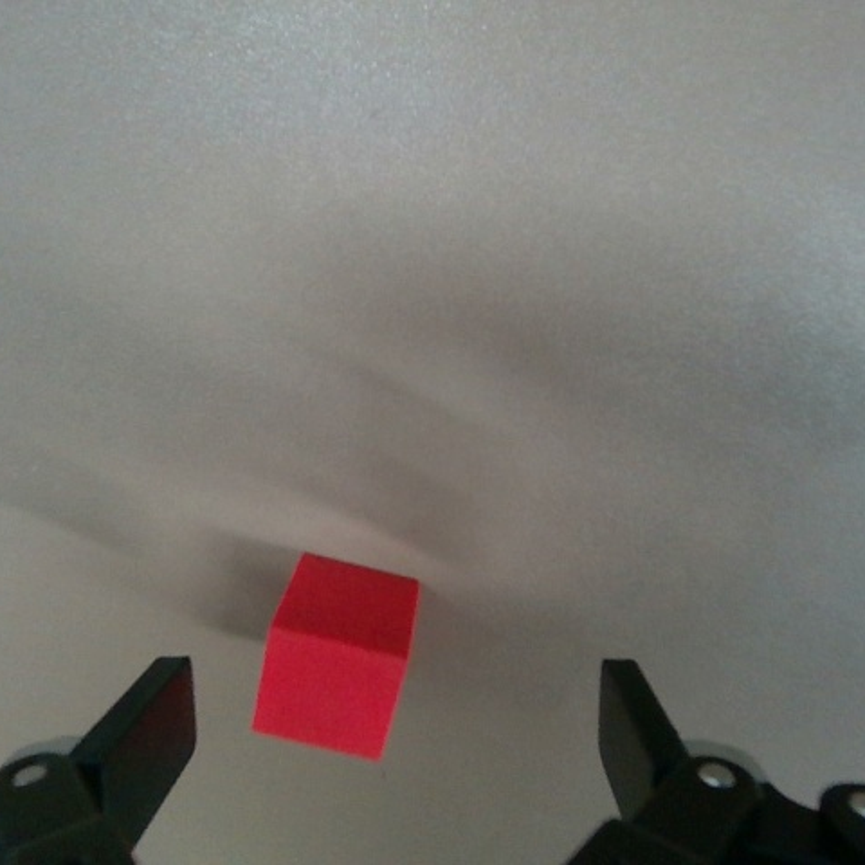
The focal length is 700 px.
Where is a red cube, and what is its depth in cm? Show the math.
Location: (337, 647)
Opposite edges: (314, 745), (357, 566)
Apparent size = √((357 − 314)² + (745 − 566)²) = 184 px
Actual size ≈ 4.5 cm
Depth = focal length × actual size ÷ apparent size = 700 × 4.5 ÷ 184 = 17.1 cm
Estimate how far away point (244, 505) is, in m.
0.186
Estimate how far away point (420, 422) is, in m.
0.174
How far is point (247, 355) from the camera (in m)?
0.171
